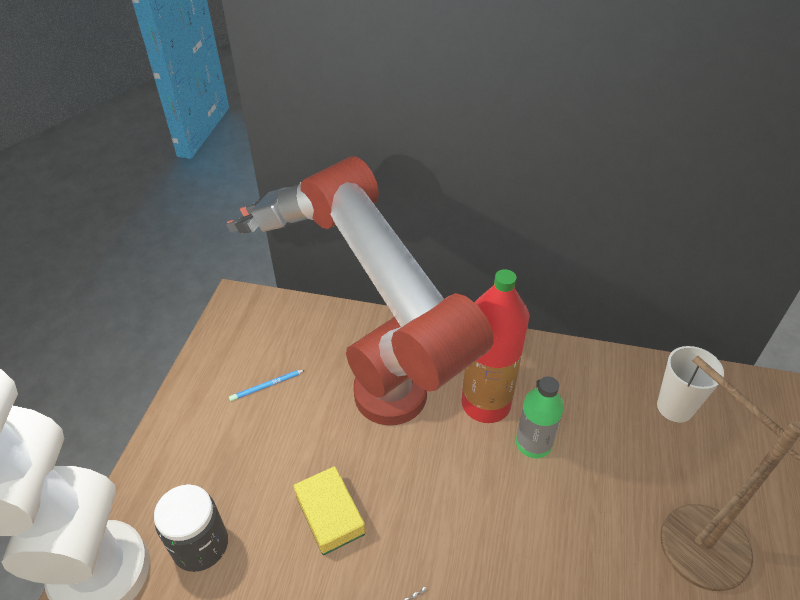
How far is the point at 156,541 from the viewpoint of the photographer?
1031mm

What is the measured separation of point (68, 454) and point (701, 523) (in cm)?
157.8

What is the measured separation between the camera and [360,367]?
1.110 metres

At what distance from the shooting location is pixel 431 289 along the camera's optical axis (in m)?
1.002

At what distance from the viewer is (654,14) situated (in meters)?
1.099

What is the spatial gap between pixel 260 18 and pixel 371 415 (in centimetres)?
75.1

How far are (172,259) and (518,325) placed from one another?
5.510ft

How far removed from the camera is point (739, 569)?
0.985 meters

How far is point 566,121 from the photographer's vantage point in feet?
4.160

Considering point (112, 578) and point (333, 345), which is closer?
point (112, 578)

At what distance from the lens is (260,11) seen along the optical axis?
4.088 feet

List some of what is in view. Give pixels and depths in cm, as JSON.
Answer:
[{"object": "pen", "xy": [265, 385], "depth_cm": 121.9}]

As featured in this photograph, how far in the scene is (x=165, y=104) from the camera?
2.605m

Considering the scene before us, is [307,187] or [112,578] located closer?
[112,578]

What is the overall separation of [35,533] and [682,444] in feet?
3.171

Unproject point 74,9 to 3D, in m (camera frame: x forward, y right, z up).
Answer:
(2.786, -1.330, 1.187)

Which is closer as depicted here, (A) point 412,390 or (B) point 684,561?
(B) point 684,561

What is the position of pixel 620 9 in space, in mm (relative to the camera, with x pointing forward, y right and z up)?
(1105, 357, 471)
